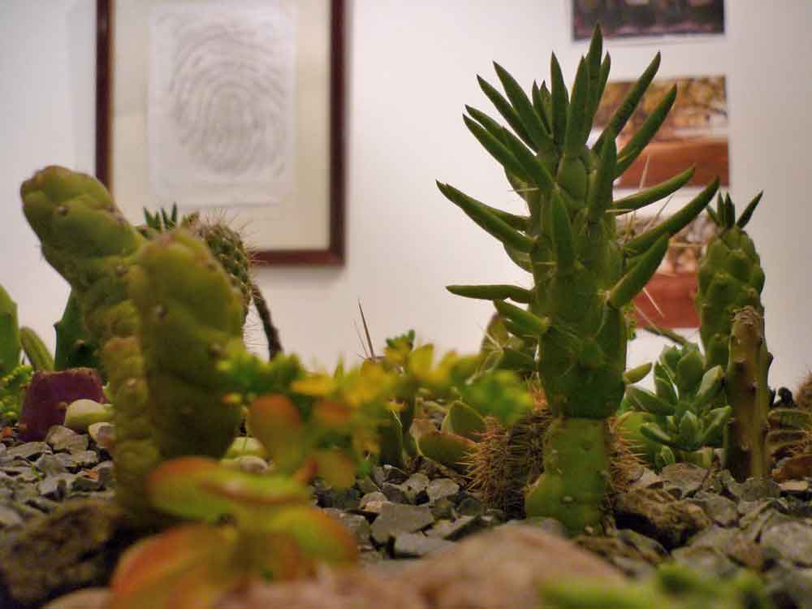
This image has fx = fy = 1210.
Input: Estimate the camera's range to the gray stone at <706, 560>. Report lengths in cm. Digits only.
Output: 25.9
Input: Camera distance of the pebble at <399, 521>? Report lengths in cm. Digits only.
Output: 28.5
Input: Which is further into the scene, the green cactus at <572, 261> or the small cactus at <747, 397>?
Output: small cactus
